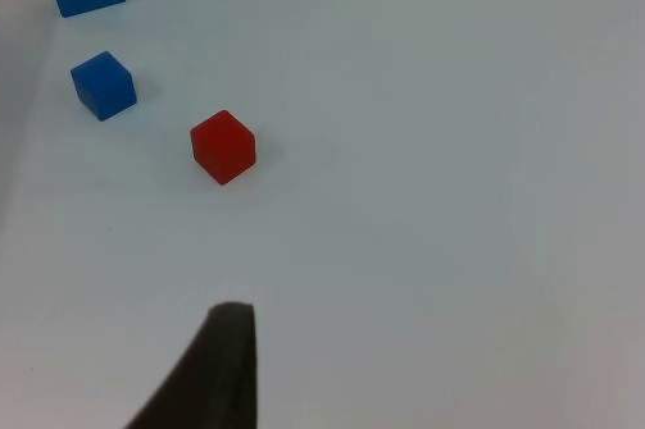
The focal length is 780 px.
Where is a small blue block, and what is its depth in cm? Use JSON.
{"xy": [103, 82], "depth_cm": 51.2}
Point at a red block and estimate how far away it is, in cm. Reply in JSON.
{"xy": [222, 140], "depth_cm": 47.6}
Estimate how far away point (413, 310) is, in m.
0.427
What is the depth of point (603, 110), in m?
0.517
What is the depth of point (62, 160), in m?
0.505
